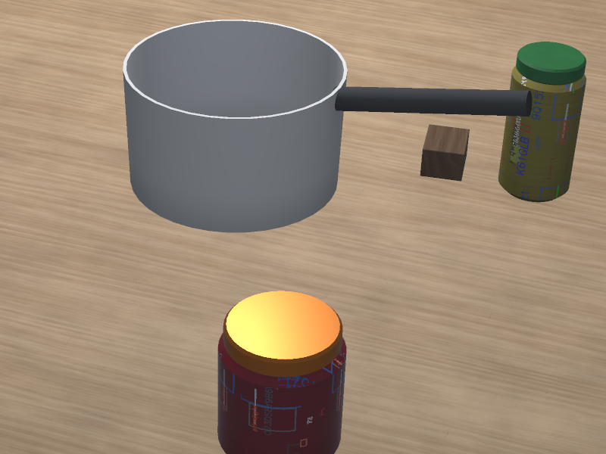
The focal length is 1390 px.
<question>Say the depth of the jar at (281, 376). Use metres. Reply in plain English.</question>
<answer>The camera is separated from the jar at (281, 376) by 0.91 meters.</answer>
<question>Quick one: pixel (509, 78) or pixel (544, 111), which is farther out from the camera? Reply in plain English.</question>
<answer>In terms of distance to the camera, between pixel (544, 111) and pixel (509, 78) the larger belongs to pixel (509, 78).</answer>
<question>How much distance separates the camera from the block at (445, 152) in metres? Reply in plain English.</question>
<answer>The distance between the camera and the block at (445, 152) comes out to 1.30 meters.</answer>
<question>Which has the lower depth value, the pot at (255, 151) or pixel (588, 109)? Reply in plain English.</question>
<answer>Between pixel (588, 109) and the pot at (255, 151), the nearer to the camera turns out to be the pot at (255, 151).</answer>
